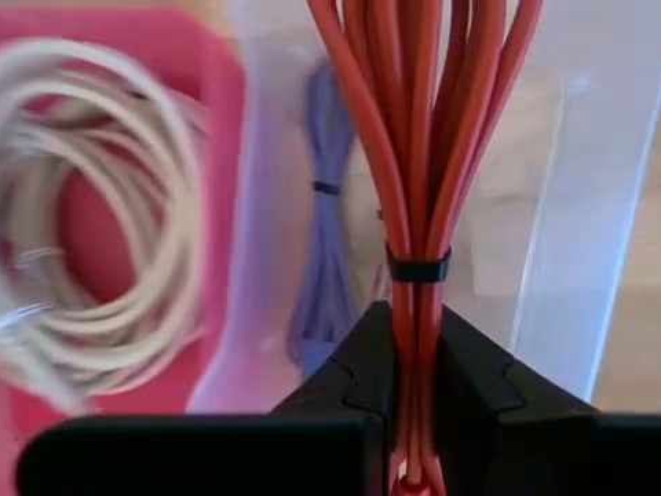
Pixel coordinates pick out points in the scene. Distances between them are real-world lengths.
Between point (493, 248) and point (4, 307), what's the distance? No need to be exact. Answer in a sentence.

From point (493, 248) to point (4, 307) it is 232 mm.

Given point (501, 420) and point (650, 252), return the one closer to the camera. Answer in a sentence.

Of point (501, 420) and point (650, 252), the camera is closer to point (501, 420).

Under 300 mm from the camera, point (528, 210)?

Yes.

